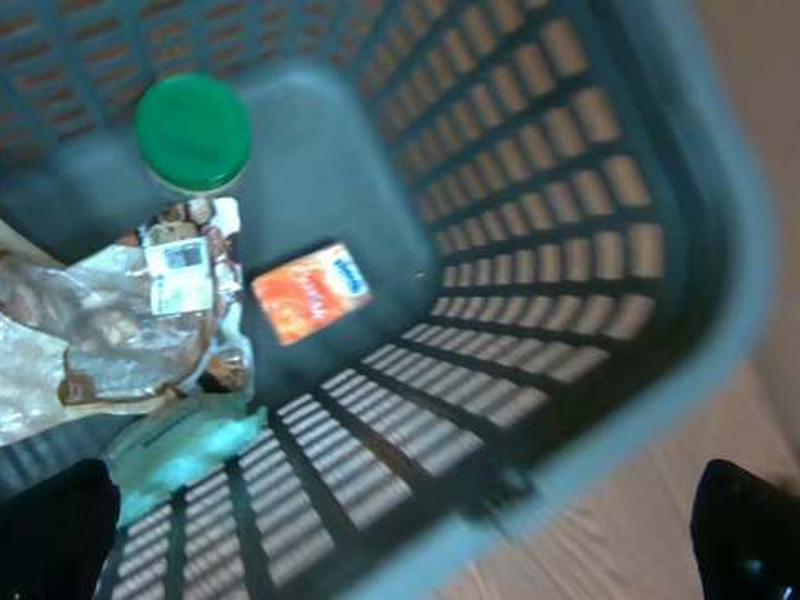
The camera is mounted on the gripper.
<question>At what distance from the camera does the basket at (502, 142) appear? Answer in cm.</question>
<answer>31.5 centimetres.</answer>
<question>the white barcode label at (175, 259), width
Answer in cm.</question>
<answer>3.5 centimetres.</answer>
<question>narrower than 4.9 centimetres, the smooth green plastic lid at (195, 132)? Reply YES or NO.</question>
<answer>NO.</answer>
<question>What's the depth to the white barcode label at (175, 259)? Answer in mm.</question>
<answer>346 millimetres.</answer>
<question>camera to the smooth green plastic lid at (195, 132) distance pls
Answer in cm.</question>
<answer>31.7 centimetres.</answer>
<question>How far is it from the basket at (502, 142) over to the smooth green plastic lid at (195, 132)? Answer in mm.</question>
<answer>180 millimetres.</answer>
